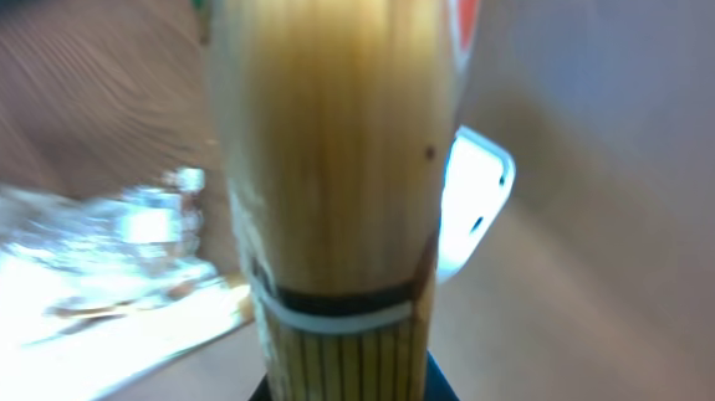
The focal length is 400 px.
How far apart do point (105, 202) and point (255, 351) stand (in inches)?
7.80

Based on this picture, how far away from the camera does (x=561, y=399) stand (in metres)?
0.403

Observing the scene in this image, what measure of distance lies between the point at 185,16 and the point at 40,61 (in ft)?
0.563

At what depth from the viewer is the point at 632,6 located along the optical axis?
0.304m

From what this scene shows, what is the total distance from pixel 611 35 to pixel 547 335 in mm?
298

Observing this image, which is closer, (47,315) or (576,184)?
(47,315)

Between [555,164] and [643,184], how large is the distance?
8.4 cm

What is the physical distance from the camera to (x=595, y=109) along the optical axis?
369mm

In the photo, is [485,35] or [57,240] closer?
[57,240]

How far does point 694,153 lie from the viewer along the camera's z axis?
0.329 m

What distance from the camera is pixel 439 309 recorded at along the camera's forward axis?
16.48 inches

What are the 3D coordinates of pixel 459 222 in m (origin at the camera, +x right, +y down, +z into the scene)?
(0.098, 0.022, 0.389)

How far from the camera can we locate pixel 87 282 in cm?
34.3

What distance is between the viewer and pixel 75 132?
0.421 meters

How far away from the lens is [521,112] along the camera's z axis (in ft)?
1.408

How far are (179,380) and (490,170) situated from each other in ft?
1.131

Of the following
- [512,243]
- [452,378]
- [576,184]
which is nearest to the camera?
[452,378]

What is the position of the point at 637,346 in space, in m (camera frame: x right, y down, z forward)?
(0.310, 0.163, 0.444)

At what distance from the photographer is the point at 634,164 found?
1.216 ft

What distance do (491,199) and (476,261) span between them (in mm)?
89

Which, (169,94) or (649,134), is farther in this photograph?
(169,94)

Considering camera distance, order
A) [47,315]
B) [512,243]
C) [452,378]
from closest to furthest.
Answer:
[47,315] → [452,378] → [512,243]

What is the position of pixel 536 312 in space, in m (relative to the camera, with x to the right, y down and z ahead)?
(0.195, 0.122, 0.438)
